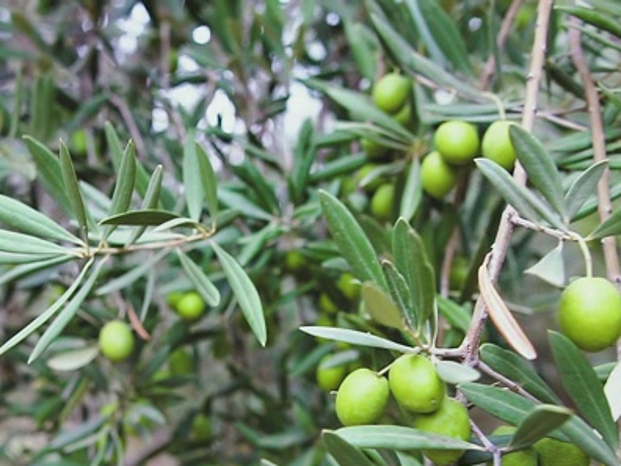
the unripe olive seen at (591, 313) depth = 287mm
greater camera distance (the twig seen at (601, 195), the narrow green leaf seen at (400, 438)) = The twig
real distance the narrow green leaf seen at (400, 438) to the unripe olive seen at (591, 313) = 66mm
